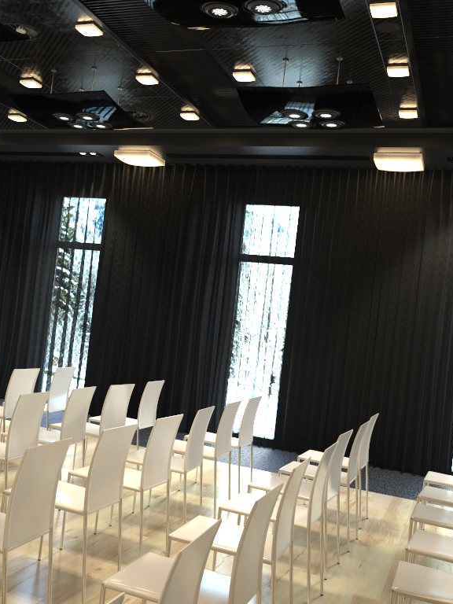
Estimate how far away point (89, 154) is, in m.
9.368
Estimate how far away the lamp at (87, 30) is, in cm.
551.8
